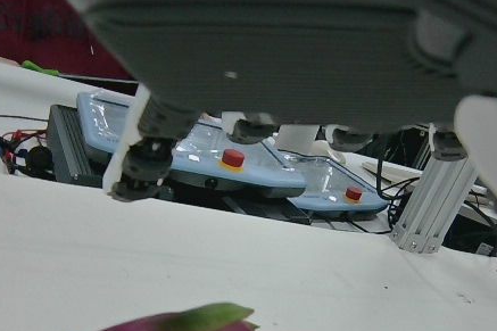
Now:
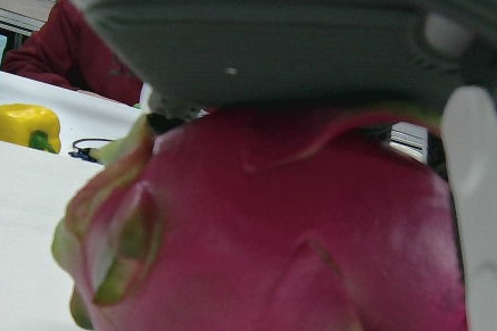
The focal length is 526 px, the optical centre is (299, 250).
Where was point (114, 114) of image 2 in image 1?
[10, 80]
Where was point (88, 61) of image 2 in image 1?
out of view
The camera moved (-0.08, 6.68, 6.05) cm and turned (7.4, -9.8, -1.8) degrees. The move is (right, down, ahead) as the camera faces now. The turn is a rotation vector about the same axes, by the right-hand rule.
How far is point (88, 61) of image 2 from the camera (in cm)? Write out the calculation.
Match in image 1: out of view, so can't triangulate
Depth ≈ 124.8 cm
